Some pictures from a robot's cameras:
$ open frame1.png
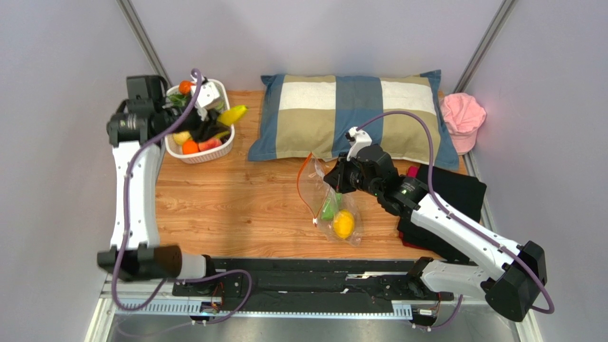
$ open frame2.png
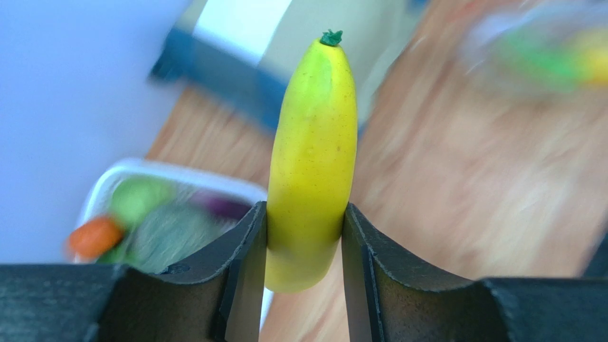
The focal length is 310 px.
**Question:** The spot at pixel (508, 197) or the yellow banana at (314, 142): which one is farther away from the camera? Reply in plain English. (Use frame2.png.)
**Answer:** That would be the spot at pixel (508, 197).

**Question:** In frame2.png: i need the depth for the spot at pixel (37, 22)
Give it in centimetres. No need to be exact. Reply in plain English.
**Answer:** Depth: 40 centimetres.

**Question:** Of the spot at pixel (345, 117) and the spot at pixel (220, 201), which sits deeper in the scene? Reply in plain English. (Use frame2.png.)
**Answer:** I think the spot at pixel (220, 201).

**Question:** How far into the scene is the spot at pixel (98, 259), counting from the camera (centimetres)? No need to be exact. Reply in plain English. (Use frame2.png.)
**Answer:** Depth: 49 centimetres.

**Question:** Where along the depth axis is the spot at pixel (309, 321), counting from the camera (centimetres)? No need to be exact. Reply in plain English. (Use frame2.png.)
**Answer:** About 47 centimetres from the camera.

